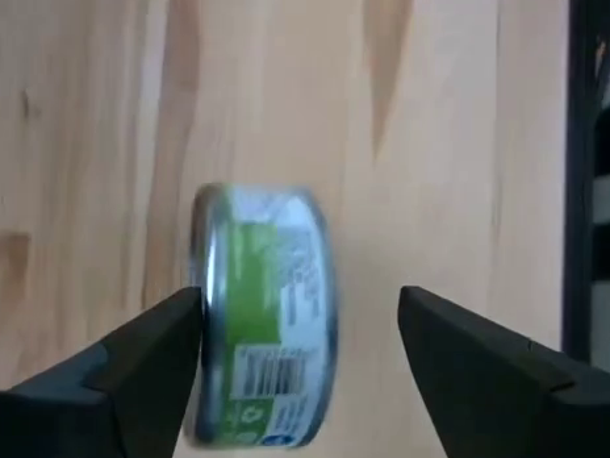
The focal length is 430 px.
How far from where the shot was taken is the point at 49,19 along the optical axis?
0.521 feet

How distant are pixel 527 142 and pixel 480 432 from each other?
8.13 inches

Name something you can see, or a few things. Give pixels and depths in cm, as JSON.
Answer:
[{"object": "green label", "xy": [267, 328], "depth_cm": 9.8}]

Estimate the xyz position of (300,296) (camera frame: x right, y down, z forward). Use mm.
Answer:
(-1, 16, 103)

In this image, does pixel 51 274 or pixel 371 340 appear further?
pixel 371 340

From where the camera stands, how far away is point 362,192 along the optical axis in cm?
20.4

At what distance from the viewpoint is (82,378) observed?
0.193 feet

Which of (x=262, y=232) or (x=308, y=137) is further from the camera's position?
(x=308, y=137)

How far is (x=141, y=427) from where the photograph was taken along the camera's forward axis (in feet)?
0.21

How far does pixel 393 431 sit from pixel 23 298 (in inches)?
6.77

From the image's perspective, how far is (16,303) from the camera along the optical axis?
0.15 m

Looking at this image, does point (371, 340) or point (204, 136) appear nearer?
point (204, 136)

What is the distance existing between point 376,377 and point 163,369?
14.7 centimetres

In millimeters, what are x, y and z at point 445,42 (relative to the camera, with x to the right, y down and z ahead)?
(71, -96, 226)

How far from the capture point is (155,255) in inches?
6.64

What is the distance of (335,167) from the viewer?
0.657 feet

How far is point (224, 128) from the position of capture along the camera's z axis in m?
0.18

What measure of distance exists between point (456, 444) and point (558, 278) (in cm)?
19.6
